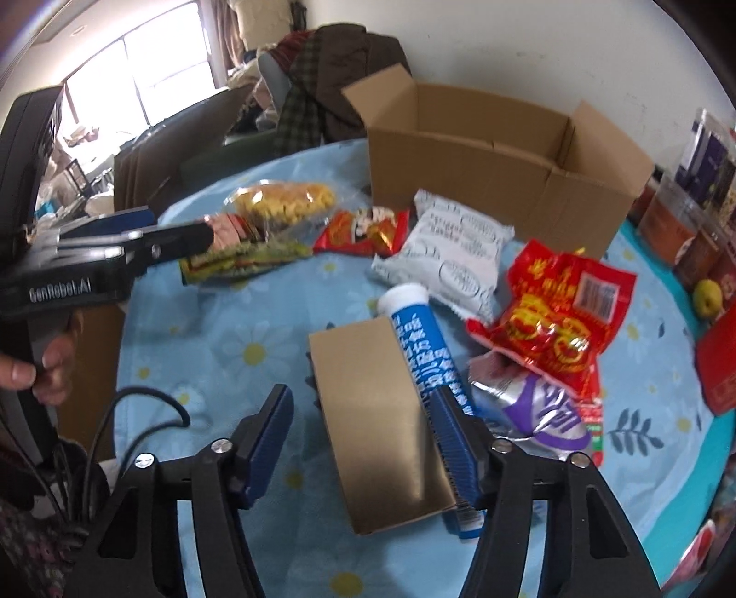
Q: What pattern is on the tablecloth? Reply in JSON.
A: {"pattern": "floral"}
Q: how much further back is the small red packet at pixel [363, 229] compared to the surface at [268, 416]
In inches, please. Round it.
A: about 5 inches
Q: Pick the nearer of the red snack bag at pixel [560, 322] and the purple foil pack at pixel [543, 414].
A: the purple foil pack
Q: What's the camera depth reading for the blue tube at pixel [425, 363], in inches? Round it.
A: about 5 inches
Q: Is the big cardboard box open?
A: Yes, its flaps are up.
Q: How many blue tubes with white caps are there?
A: There is one blue tube with a white cap.
